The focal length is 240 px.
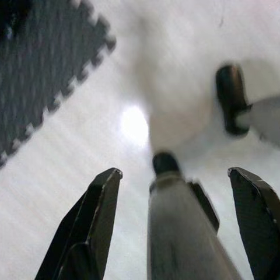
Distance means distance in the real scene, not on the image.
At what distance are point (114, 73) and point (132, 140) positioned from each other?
172 millimetres

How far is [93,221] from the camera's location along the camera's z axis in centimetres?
7.6

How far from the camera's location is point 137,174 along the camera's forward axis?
2.073ft

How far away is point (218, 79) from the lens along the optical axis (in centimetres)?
56.7

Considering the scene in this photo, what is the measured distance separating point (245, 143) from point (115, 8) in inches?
18.16

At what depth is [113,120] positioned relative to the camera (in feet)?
1.981

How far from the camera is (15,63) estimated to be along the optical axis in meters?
0.579

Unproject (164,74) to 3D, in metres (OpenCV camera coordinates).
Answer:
(0.061, -0.161, 0.583)

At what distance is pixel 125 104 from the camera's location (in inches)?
23.49

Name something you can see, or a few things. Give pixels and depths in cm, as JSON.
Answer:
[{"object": "foam mat", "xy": [23, 76], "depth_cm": 58.5}]

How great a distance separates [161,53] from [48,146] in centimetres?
36.5

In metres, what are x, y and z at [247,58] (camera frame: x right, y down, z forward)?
(0.265, -0.201, 0.564)

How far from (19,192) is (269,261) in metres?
0.682

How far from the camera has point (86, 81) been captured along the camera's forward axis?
590 mm

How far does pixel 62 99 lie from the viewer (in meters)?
0.595
